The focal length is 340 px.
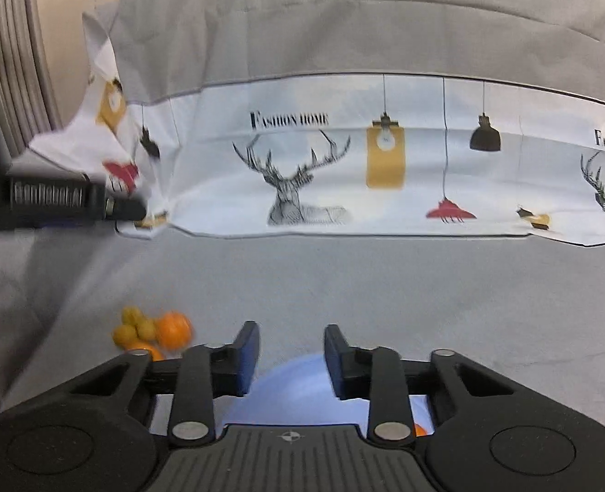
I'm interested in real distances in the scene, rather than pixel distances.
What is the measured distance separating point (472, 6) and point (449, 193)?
0.32 meters

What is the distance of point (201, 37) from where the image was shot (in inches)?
19.24

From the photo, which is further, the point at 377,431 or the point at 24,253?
the point at 24,253

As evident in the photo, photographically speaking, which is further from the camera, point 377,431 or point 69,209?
point 69,209

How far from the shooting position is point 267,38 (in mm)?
475

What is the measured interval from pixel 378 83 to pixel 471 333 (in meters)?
0.39

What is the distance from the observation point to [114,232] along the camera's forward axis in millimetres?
492

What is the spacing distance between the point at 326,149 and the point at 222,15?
29.6 cm

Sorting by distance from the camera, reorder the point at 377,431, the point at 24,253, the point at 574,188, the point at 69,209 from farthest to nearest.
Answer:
1. the point at 574,188
2. the point at 24,253
3. the point at 69,209
4. the point at 377,431

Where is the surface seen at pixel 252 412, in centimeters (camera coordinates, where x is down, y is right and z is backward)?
(13.5, -4.0, -25.4)

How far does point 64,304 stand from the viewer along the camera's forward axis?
0.38m

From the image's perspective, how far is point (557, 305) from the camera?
31.9 centimetres

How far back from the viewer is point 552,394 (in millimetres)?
237

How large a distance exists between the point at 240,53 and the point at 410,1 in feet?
0.95

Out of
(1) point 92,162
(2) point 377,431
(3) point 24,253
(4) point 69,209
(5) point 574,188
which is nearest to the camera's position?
(2) point 377,431

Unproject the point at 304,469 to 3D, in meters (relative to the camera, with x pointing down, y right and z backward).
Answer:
(0.037, 0.001, -0.049)

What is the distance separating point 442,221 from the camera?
0.47 metres

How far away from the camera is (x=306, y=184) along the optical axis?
0.55 m

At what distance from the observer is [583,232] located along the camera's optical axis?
1.363 feet

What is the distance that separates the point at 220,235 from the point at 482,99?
467mm

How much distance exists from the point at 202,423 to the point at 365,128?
52.7 centimetres

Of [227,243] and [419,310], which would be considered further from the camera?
[227,243]

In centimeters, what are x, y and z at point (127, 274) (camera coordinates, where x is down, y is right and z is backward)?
(3.8, -23.4, -41.7)
